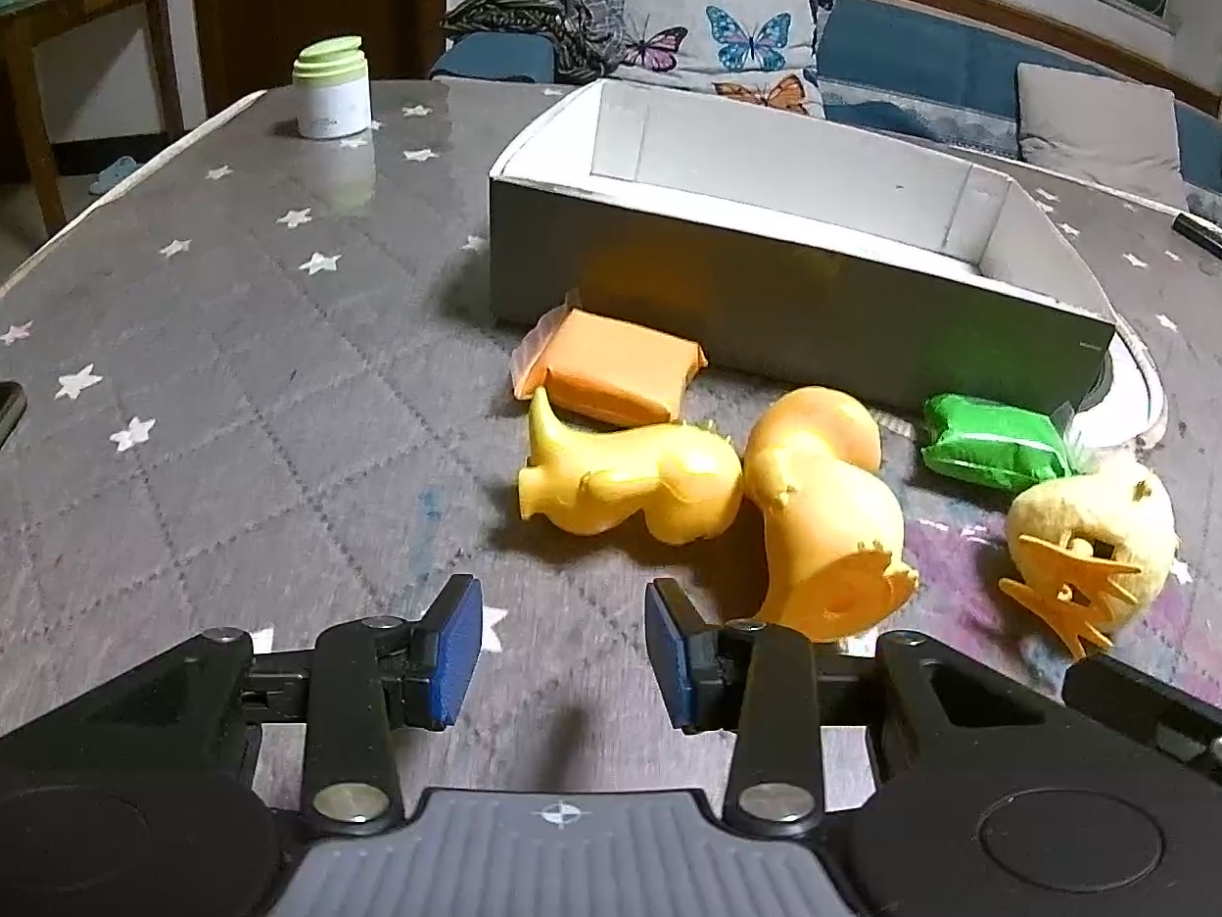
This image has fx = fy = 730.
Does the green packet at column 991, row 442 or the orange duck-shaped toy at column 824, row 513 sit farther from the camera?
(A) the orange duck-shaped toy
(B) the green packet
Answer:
(B) the green packet
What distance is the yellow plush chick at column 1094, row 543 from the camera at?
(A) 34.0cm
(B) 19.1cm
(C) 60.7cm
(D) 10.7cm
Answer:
(B) 19.1cm
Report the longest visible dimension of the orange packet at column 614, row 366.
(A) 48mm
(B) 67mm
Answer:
(B) 67mm
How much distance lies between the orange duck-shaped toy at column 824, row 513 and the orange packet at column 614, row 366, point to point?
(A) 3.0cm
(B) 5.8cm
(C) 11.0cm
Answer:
(C) 11.0cm
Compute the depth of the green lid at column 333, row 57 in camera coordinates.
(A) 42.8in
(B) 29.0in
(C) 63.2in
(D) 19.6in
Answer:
(D) 19.6in
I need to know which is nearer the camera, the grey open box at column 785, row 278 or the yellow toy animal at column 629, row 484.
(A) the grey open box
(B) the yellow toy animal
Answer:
(B) the yellow toy animal
